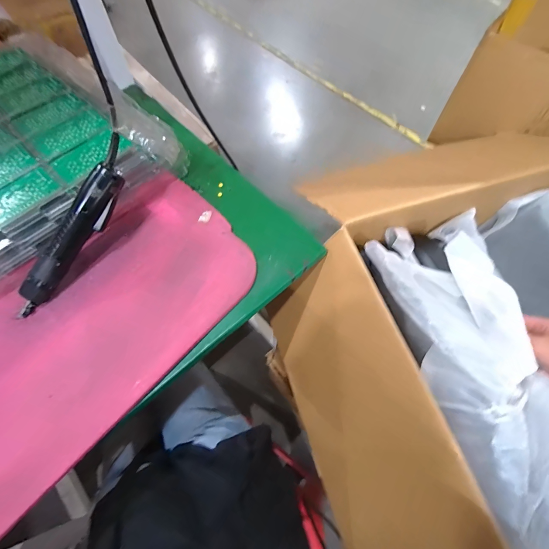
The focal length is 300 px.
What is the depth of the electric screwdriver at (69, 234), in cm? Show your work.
Edges: (115, 169), (24, 318)
Real size across the line of sight: about 23.0 cm
Size in the image = sqrt((115 - 24)^2 + (318 - 169)^2) = 175 px
Depth = focal length * real size / size in the image = 300 * 23.0 / 175 = 39.4 cm
